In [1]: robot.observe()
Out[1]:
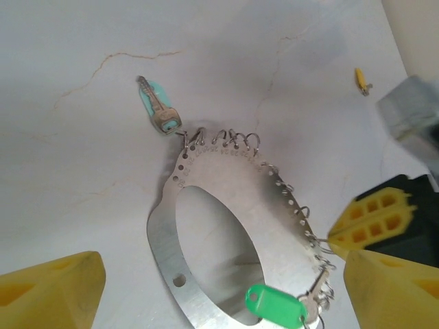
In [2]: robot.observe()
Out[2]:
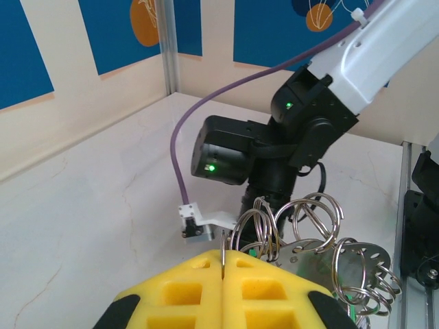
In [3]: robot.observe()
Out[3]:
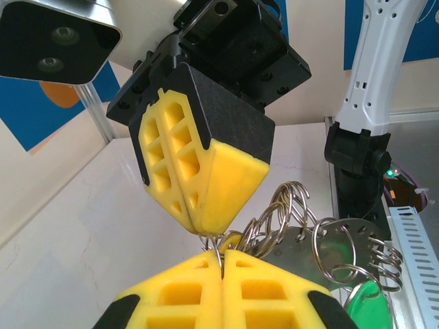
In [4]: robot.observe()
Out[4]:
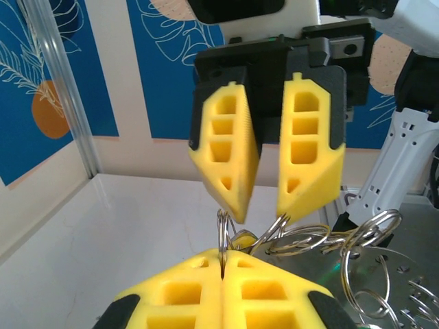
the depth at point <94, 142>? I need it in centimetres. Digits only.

88.4

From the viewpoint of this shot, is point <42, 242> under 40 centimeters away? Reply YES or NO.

NO

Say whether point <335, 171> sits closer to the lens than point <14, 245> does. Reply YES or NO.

YES

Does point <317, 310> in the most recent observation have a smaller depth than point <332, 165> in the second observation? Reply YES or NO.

YES

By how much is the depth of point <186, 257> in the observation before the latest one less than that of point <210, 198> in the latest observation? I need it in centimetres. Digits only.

29.0

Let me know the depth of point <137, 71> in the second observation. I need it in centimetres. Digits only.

82.3

